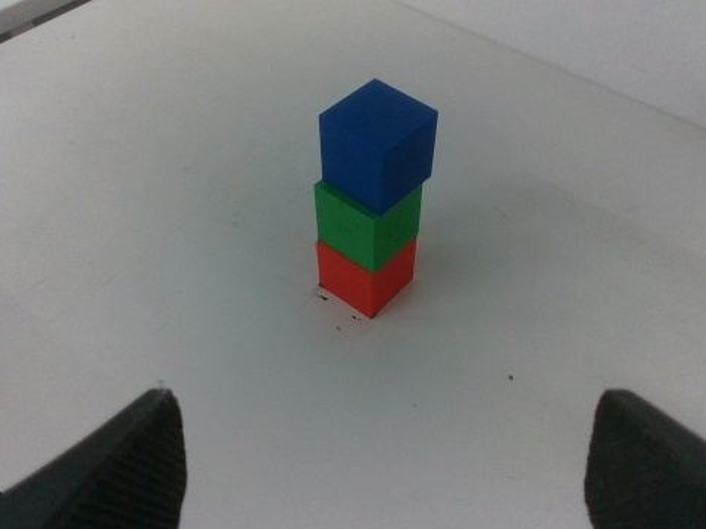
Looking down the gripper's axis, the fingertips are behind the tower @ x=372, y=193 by 0.275 m.
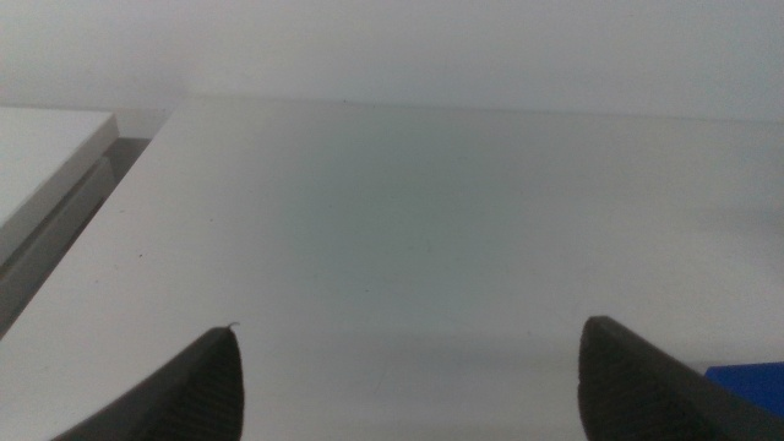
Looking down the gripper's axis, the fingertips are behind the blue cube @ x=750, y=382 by 0.111 m.
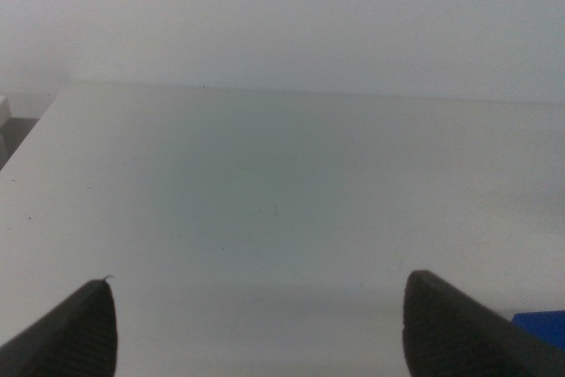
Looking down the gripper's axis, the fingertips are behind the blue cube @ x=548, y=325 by 0.112 m.
